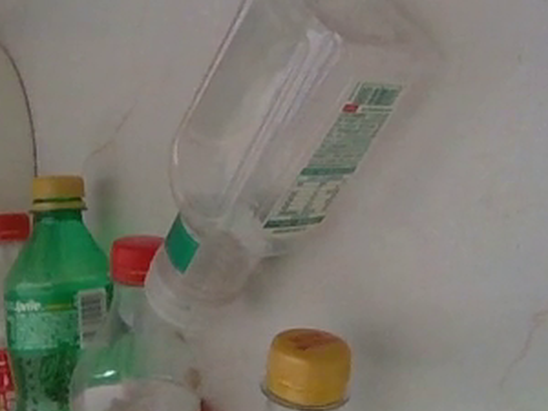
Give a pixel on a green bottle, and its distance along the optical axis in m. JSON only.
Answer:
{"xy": [53, 315], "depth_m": 0.400}

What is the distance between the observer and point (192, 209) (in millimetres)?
280

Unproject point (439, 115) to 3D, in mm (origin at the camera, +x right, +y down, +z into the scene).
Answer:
(60, -32, 255)

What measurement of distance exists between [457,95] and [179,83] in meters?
0.18

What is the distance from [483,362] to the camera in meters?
0.25

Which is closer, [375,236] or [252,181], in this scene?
[252,181]

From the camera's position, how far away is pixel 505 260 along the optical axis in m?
0.24

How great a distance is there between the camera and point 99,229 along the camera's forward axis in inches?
17.94

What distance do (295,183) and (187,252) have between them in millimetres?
66

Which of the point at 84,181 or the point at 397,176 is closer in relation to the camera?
the point at 397,176

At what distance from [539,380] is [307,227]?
0.339 ft

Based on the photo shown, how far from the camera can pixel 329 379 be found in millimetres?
252

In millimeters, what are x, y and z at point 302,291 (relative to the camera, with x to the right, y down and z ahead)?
(13, 37, 316)

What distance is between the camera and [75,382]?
35.8 centimetres

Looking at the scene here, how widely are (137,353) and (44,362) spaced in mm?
75

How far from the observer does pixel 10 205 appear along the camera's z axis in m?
0.51

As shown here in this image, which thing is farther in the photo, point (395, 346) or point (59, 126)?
point (59, 126)

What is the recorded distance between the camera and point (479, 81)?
0.24m
